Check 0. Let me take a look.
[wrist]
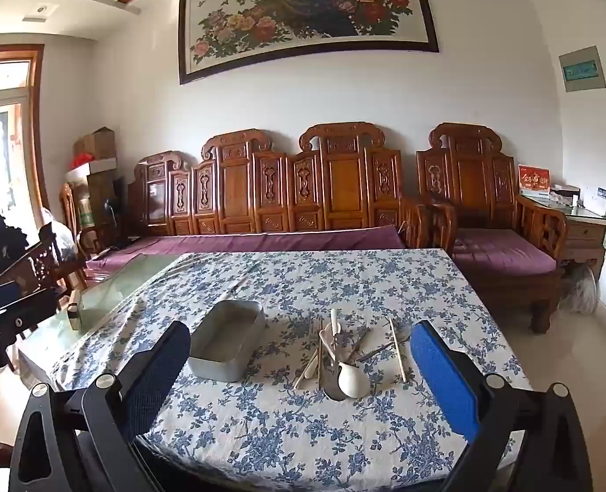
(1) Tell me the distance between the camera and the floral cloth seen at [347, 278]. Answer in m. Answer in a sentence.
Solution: The distance between the lens and the floral cloth seen at [347, 278] is 0.8 m.
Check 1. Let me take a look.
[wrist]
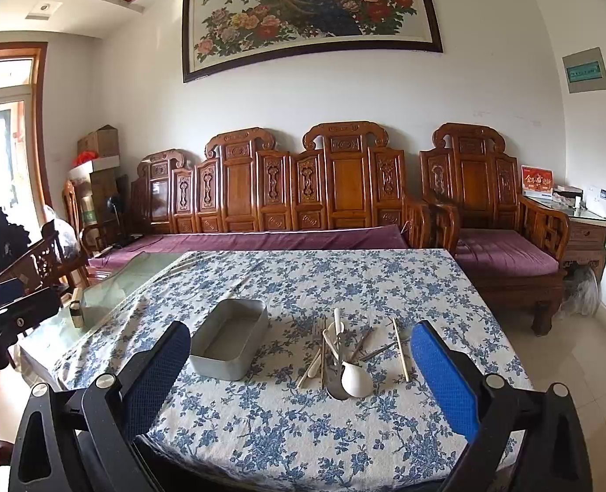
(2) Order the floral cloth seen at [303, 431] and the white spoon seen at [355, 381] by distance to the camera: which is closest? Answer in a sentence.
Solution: Looking at the floral cloth seen at [303, 431] and the white spoon seen at [355, 381], what sits nearer the lens is the floral cloth.
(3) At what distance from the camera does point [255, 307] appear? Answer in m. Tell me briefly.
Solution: Point [255, 307] has a depth from the camera of 0.6 m.
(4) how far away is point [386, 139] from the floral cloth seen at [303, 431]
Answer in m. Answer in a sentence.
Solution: distance from the floral cloth seen at [303, 431] to point [386, 139] is roughly 1.5 m
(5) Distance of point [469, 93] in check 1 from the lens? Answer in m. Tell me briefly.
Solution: Point [469, 93] in check 1 sits 1.3 m from the camera.
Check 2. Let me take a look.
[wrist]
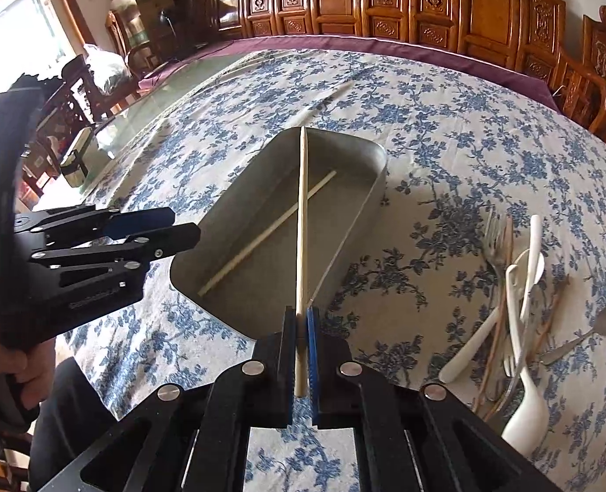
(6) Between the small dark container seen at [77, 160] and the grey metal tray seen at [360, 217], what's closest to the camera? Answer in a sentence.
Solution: Comparing the small dark container seen at [77, 160] and the grey metal tray seen at [360, 217], the smaller distance from the camera belongs to the grey metal tray.
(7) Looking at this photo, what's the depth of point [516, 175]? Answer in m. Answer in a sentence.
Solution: In this image, the depth of point [516, 175] is roughly 0.3 m.
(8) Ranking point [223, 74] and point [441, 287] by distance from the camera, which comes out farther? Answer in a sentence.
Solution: Checking point [223, 74] against point [441, 287], the farther from the camera turns out to be point [223, 74].
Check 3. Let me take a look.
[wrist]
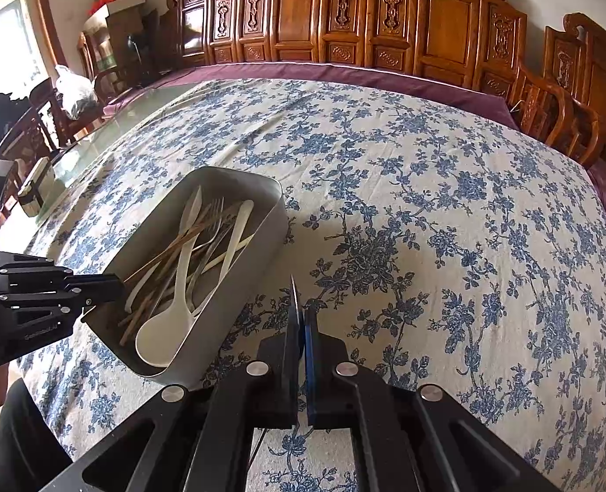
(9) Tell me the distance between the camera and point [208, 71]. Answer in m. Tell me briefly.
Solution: The depth of point [208, 71] is 1.2 m.
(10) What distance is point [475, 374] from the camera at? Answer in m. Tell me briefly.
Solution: Point [475, 374] appears at a camera distance of 0.2 m.
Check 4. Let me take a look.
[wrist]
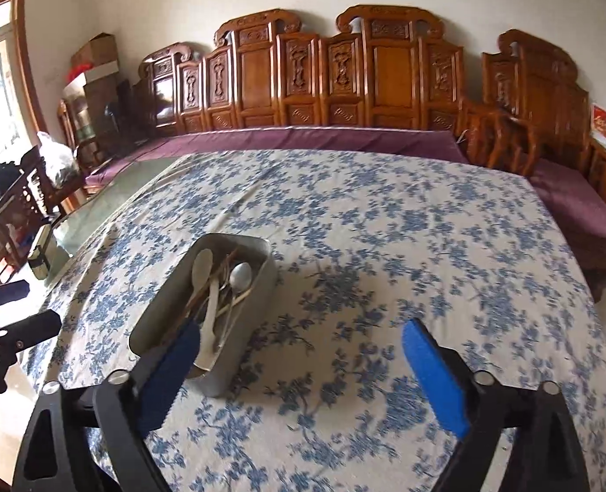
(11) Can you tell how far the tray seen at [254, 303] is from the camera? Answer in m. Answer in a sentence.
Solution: The estimated depth of the tray seen at [254, 303] from the camera is 0.3 m.
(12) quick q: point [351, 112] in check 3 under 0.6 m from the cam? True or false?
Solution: true
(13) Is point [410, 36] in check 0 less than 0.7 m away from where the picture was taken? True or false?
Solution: false
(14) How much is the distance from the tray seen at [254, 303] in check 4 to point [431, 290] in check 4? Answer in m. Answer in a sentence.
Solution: Going straight from the tray seen at [254, 303] in check 4 to point [431, 290] in check 4 covers 0.2 m.
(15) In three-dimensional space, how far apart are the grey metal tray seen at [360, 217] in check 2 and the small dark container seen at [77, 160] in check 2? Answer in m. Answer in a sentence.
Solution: The 3D distance between the grey metal tray seen at [360, 217] in check 2 and the small dark container seen at [77, 160] in check 2 comes to 0.6 m.
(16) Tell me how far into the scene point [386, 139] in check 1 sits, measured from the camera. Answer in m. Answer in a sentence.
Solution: By my estimate, point [386, 139] in check 1 is 1.5 m from the camera.
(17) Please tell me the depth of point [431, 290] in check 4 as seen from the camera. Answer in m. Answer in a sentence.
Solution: From the lens, point [431, 290] in check 4 is about 0.3 m away.
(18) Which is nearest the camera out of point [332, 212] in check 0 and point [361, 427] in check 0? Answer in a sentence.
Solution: Of point [332, 212] in check 0 and point [361, 427] in check 0, nearest the camera position is point [361, 427] in check 0.
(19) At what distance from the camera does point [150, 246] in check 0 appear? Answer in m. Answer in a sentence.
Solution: Relative to the camera, point [150, 246] in check 0 sits at a depth of 1.6 m.
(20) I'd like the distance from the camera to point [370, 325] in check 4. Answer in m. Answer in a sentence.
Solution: Along the camera's viewing axis, point [370, 325] in check 4 is 0.3 m out.
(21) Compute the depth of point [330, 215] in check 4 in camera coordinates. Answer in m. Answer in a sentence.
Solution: Along the camera's viewing axis, point [330, 215] in check 4 is 0.5 m out.
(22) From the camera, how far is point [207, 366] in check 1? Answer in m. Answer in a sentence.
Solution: Point [207, 366] in check 1 has a depth from the camera of 0.4 m.
